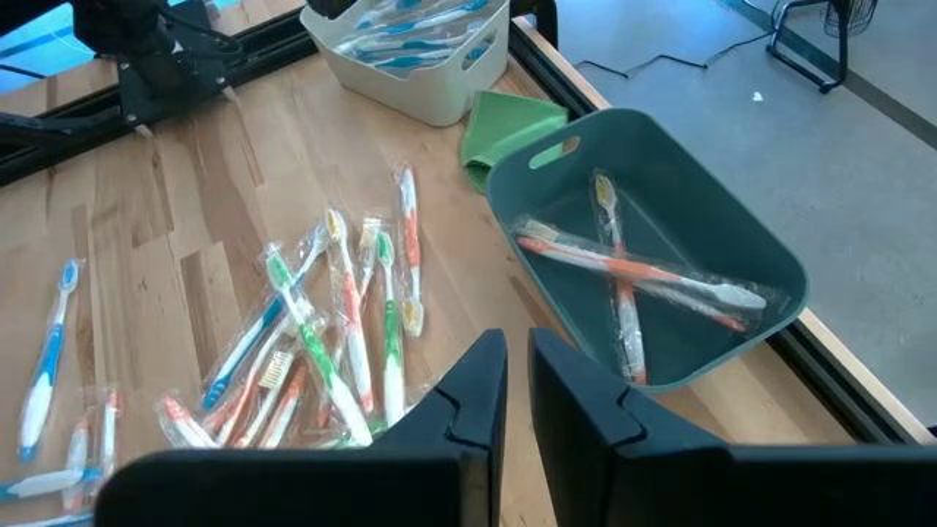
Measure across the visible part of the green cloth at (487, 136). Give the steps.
Real size ≈ 9.6 cm
Endpoints: (460, 159), (533, 99)
Apparent size = sqrt((533 - 460)^2 + (159 - 99)^2) = 94 px
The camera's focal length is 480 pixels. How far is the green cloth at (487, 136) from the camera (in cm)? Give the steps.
Depth = focal length * real size / apparent size = 480 * 9.6 / 94 = 49.0 cm
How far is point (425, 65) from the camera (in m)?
0.499
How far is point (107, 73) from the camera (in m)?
0.615
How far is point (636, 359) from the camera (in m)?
0.336
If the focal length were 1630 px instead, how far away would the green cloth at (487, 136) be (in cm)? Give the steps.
Depth = focal length * real size / apparent size = 1630 * 9.6 / 94 = 166.5 cm
